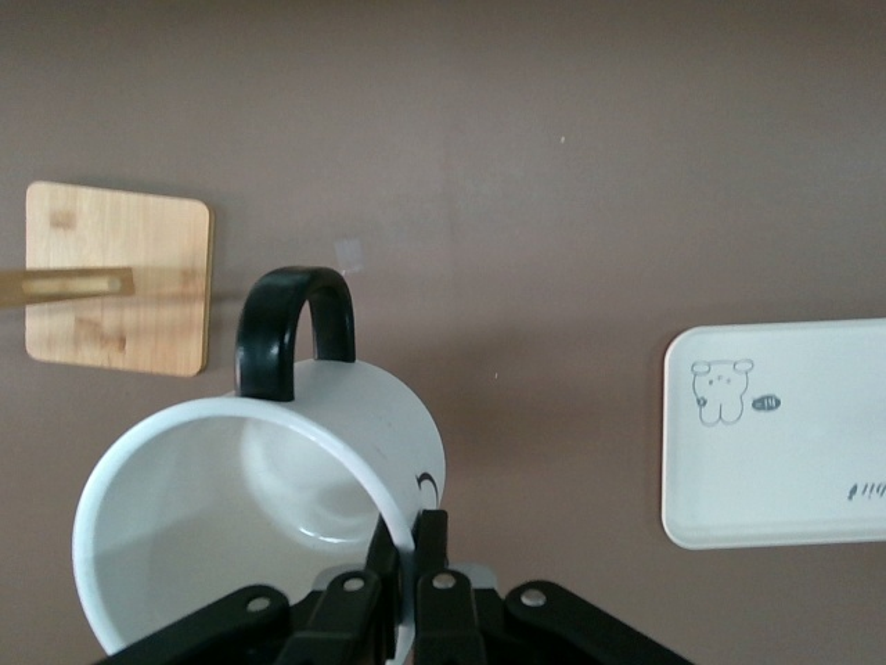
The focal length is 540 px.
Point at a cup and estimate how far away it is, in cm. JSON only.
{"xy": [263, 484], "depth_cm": 21.1}
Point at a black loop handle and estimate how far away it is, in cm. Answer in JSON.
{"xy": [274, 301], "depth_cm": 14.5}
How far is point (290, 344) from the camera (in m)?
0.143
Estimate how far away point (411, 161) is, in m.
0.476
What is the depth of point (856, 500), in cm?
52.3
